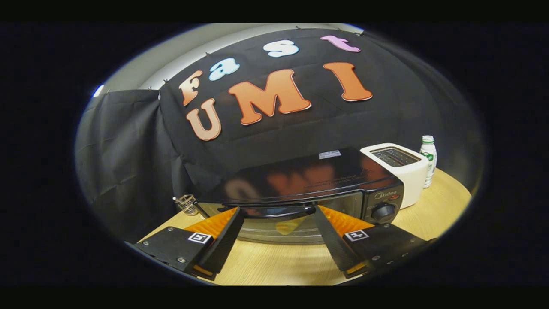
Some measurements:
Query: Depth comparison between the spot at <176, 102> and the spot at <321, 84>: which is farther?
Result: In terms of distance to the camera, between the spot at <176, 102> and the spot at <321, 84> the larger belongs to the spot at <176, 102>.
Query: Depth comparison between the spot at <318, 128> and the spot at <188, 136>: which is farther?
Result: In terms of distance to the camera, between the spot at <318, 128> and the spot at <188, 136> the larger belongs to the spot at <188, 136>.
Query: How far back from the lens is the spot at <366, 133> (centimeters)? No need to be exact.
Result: The spot at <366, 133> is at a depth of 62 centimetres.
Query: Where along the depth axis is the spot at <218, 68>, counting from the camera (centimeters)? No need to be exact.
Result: From the viewpoint of this photo, the spot at <218, 68> is 64 centimetres away.
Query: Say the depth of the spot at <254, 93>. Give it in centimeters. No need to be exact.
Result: The image puts the spot at <254, 93> at a depth of 67 centimetres.
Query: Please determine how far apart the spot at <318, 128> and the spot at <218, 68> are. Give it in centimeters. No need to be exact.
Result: Between the spot at <318, 128> and the spot at <218, 68>, the distance is 75 centimetres.
